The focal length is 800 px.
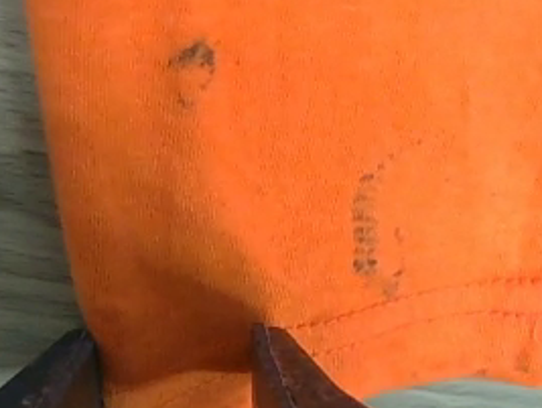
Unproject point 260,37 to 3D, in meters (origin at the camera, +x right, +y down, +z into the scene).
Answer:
(-0.002, -0.025, 0.120)

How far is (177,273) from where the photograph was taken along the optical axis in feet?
0.44

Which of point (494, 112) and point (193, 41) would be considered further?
point (494, 112)

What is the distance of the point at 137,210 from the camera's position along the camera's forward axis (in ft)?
0.41

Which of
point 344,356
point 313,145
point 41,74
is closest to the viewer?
point 41,74

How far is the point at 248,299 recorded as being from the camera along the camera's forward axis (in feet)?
0.47

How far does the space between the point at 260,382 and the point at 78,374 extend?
3.1 centimetres

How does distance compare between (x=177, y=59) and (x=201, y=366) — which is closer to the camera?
(x=177, y=59)

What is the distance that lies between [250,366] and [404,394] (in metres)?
0.04

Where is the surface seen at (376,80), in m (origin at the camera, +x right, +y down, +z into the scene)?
(0.017, -0.020, 0.131)

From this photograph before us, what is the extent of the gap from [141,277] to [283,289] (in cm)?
2.7

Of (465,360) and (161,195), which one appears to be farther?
(465,360)

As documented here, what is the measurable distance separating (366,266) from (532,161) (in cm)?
3.6

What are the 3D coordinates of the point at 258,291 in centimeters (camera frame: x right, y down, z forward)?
(-0.2, 1.6, 14.2)

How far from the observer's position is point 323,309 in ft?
0.49

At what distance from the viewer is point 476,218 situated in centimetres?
15.4

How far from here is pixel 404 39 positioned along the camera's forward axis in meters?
0.13

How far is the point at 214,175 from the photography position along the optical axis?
0.13 metres

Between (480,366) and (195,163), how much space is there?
8.6 cm

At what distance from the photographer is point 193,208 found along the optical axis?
12.8 cm

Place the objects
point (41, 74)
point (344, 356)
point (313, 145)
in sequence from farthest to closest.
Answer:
point (344, 356) > point (313, 145) > point (41, 74)

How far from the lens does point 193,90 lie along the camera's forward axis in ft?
0.39
